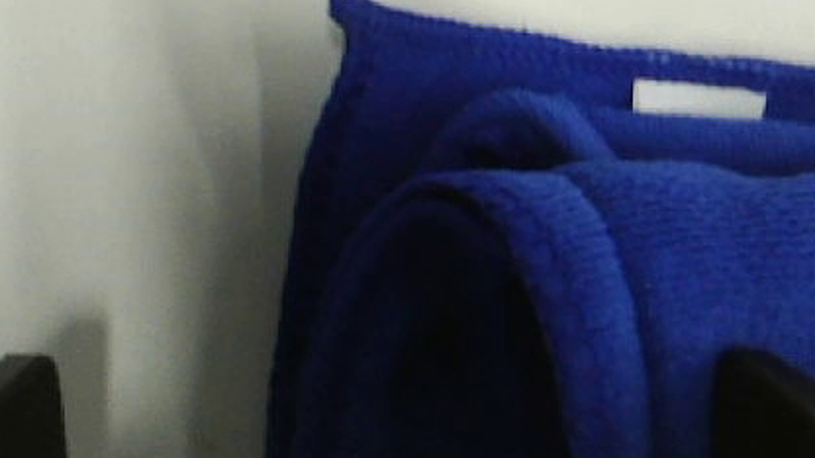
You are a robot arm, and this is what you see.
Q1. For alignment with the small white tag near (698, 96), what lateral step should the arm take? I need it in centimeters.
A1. Something like 5.8 cm to the right.

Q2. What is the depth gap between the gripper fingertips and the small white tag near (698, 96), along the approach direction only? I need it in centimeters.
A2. Estimated 6.8 cm.

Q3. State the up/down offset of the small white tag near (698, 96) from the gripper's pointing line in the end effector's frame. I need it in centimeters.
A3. Should be 2.2 cm up.

